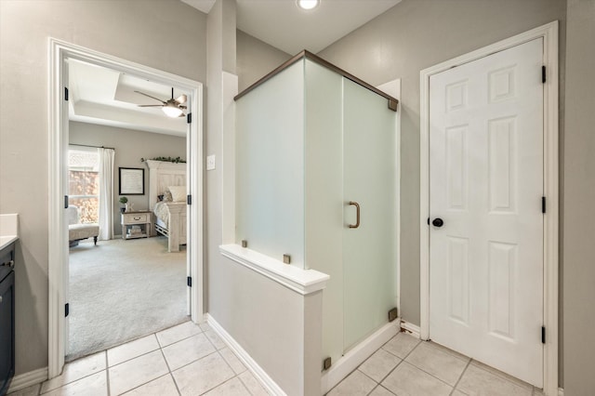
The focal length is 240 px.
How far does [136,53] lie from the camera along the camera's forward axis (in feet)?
6.09

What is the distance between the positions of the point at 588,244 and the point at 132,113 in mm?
7207

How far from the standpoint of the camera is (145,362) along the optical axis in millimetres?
1701

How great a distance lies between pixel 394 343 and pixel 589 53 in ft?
6.77

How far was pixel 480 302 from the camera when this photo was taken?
66.6 inches

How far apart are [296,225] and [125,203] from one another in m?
6.34

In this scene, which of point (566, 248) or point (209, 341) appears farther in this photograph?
point (209, 341)

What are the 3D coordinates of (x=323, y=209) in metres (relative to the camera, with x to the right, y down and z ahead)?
(0.16, 0.07, 1.48)

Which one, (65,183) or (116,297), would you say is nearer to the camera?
(65,183)

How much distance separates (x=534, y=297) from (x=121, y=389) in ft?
8.35

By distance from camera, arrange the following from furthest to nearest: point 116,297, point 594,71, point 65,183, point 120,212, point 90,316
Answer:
point 120,212 > point 116,297 > point 90,316 > point 65,183 > point 594,71

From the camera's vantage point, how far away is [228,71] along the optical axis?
2.00m

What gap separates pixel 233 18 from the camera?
6.71ft

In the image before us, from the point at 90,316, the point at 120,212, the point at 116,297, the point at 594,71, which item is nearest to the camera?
the point at 594,71

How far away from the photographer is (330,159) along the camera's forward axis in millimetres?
1523

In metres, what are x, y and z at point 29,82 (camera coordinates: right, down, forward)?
(-1.64, -0.71, 1.49)

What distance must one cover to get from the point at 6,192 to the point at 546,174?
10.4ft

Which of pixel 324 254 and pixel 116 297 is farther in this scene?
pixel 116 297

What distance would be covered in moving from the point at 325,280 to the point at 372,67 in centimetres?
199

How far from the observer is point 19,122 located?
147 centimetres

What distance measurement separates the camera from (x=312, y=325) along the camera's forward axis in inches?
50.1

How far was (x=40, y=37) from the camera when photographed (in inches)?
60.0

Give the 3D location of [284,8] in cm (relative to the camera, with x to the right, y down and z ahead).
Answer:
(-11, -165, 214)
